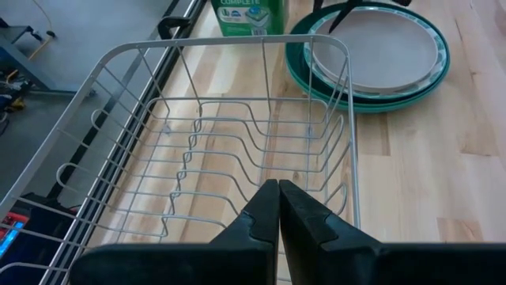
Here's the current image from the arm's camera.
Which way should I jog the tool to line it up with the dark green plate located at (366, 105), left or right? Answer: I'm going with right.
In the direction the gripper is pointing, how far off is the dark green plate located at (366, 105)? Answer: 258 millimetres forward.
